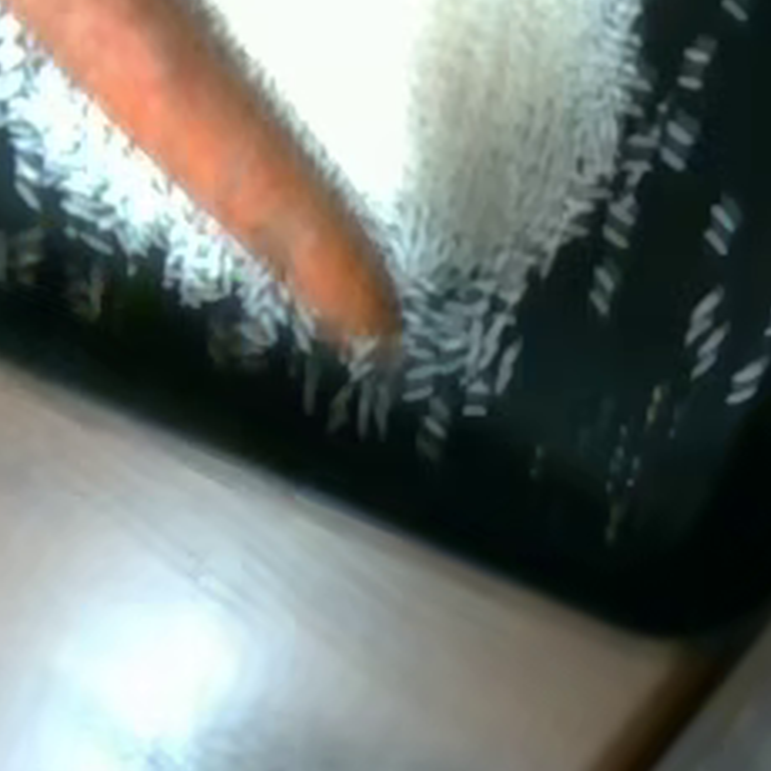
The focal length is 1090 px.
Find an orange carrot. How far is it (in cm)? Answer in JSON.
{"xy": [162, 85], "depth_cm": 19.7}
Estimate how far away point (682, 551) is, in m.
0.234
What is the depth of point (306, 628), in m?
0.234
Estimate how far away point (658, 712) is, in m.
0.242
